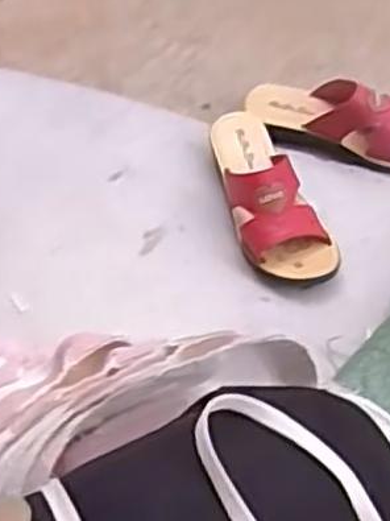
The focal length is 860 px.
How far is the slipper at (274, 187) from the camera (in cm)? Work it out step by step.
Edges: (218, 118), (308, 282)
Physical size across the line of sight ≈ 19.6 cm
Size in the image = sqrt((308 - 218)^2 + (282 - 118)^2) = 187 px
Depth = focal length * physical size / size in the image = 860 * 19.6 / 187 = 90.1 cm
